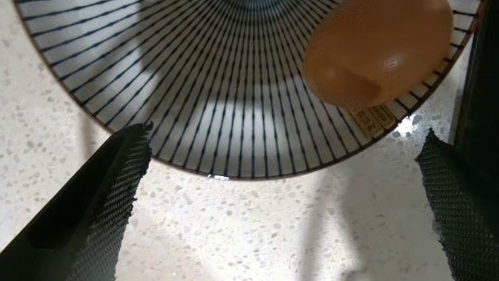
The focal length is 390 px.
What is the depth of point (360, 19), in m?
0.14
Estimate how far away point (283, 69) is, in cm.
17.6
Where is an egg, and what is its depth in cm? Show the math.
Pixel: (378, 51)
Edge pixels: (344, 0), (412, 89)
Size in the image = √((412 - 344)² + (89 - 0)²) = 112 px
Real size ≈ 4.2 cm
Depth = focal length × real size / size in the image = 390 × 4.2 / 112 = 14.6 cm
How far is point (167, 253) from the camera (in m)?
0.23
